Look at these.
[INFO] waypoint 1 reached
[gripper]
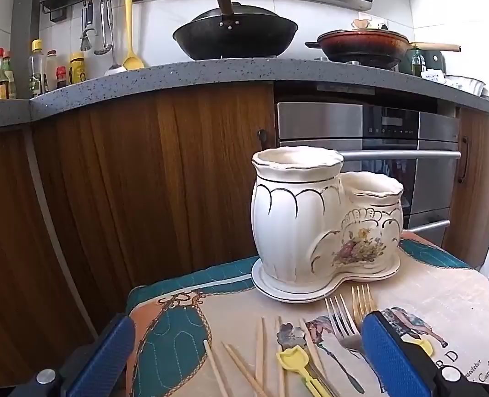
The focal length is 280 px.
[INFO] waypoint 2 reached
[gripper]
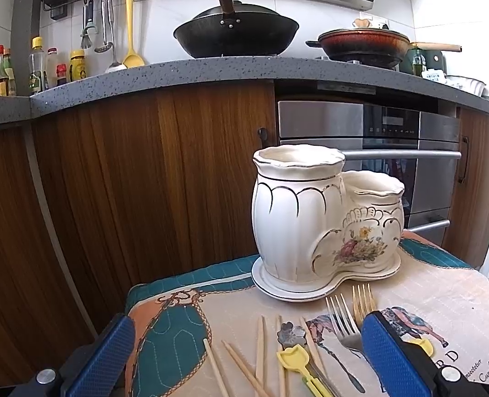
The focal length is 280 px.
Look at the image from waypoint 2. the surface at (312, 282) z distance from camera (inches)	11
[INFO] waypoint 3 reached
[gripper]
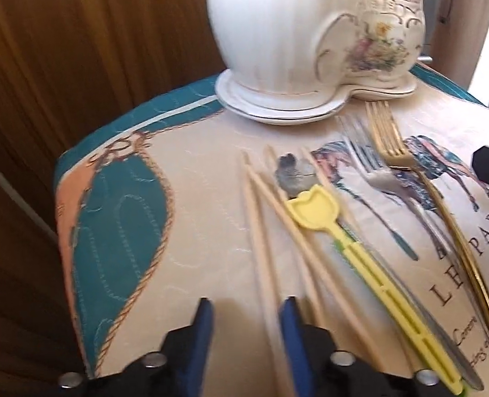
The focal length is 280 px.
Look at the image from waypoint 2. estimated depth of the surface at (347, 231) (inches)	10
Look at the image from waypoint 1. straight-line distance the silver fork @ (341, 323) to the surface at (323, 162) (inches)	6
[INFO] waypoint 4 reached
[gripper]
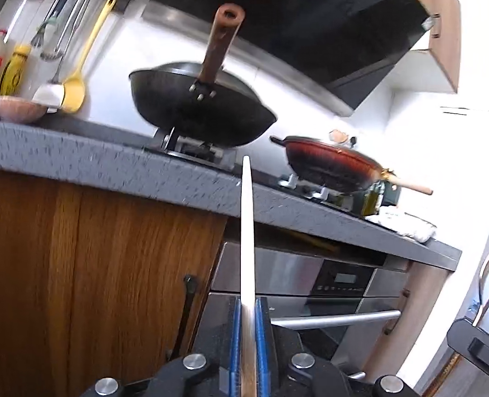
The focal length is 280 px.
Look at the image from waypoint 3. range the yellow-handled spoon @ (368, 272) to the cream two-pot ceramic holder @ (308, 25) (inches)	5
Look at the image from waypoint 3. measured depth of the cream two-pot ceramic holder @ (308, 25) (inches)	5
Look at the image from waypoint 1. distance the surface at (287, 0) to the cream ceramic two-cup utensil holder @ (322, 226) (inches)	45
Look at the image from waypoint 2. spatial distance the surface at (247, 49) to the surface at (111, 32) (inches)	21
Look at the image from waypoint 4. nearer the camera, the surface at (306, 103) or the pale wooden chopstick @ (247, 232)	pale wooden chopstick @ (247, 232)
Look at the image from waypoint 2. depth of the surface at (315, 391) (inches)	7
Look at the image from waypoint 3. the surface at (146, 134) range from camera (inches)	8
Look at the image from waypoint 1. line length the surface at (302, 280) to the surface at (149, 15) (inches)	42
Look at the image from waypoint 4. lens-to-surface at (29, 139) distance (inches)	8
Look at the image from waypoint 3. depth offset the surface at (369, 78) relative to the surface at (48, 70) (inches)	-5
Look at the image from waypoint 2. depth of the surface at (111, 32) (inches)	32
